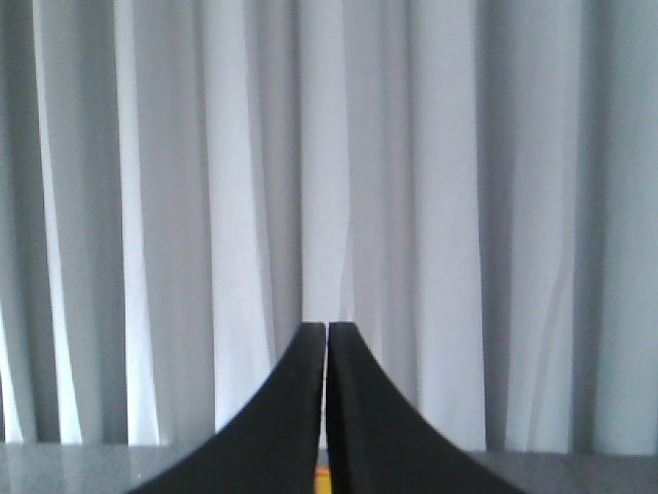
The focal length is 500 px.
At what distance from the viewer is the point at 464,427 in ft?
2.496

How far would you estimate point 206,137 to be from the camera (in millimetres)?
760

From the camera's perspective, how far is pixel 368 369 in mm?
88

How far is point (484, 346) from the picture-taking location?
76.0 cm

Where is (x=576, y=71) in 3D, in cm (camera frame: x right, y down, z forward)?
(32.8, -21.4, 66.8)

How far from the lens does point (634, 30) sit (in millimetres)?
661

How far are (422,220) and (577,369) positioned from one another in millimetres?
332

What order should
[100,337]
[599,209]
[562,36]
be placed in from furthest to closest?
[100,337], [599,209], [562,36]

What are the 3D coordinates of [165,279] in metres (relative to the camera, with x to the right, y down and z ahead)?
(-0.246, 0.068, 0.778)

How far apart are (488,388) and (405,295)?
0.192 meters

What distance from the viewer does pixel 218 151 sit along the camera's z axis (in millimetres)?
744

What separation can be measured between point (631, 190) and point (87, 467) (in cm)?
85.6

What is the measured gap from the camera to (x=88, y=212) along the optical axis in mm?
780

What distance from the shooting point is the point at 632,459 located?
751mm

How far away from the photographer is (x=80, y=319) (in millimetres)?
791

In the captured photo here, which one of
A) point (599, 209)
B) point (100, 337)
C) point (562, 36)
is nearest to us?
point (562, 36)

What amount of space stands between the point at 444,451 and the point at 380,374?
0.024 meters

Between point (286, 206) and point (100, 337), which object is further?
point (100, 337)

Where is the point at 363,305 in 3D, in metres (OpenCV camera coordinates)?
(0.055, 0.103, 0.743)

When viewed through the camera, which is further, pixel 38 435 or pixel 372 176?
pixel 38 435

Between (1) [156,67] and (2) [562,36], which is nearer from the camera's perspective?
(2) [562,36]

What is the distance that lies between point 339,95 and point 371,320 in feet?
1.070

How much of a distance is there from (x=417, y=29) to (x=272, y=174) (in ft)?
0.919
